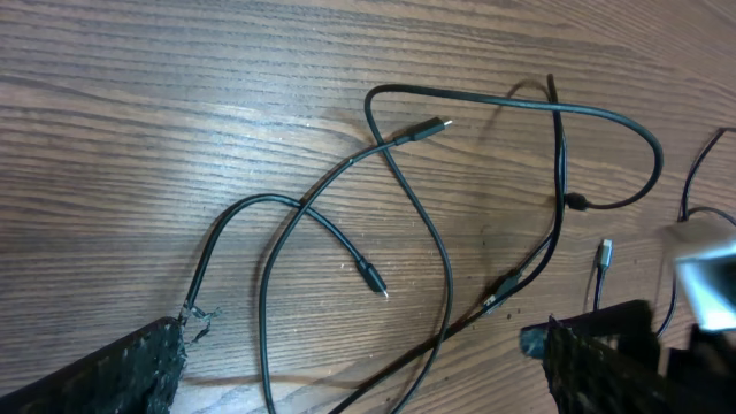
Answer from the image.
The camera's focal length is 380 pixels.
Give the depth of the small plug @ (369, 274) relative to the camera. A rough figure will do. 26cm
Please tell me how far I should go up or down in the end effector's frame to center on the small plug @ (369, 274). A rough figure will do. down 8cm
